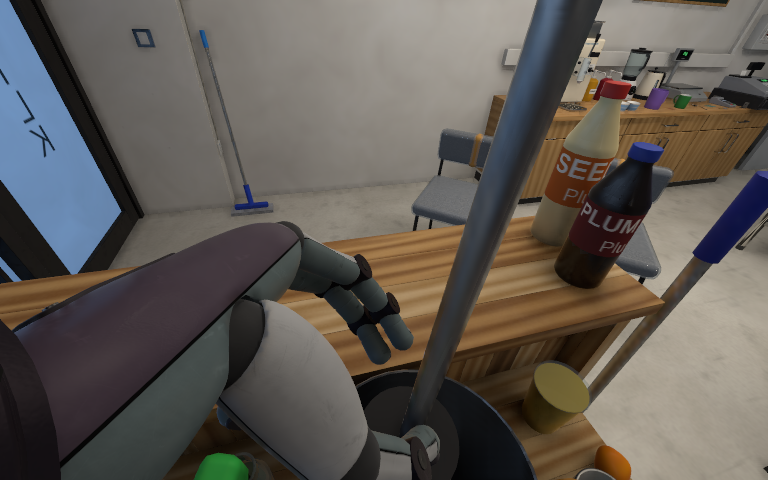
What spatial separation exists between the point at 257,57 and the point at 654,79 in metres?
3.167

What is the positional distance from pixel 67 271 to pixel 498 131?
211.6 cm

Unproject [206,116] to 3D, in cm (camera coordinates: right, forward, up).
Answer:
(-115.1, 203.9, 80.1)

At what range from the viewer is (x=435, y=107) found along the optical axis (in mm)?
2552

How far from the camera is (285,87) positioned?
7.147ft

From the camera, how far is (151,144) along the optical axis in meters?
2.049

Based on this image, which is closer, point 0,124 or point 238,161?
point 0,124

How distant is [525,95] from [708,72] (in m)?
4.647

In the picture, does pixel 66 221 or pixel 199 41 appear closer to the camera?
pixel 66 221

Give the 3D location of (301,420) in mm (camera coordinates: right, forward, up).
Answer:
(-21, 79, -45)

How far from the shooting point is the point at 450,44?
2.302 metres

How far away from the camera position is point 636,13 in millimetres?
2543

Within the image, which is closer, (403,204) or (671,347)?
(671,347)

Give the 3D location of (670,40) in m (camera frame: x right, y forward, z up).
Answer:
(2.524, 2.770, 1.758)

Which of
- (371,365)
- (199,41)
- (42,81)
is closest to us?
(371,365)

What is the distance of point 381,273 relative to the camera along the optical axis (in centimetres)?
48.3

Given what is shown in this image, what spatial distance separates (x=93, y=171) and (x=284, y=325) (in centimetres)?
247.4

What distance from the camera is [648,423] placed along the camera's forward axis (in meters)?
1.281

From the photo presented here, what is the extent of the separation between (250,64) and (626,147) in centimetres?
290.3

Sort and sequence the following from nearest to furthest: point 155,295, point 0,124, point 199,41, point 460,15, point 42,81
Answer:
point 155,295, point 0,124, point 42,81, point 199,41, point 460,15

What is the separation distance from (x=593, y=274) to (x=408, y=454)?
1.460 feet

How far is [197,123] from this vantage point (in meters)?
2.049

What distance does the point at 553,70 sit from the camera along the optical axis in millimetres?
77
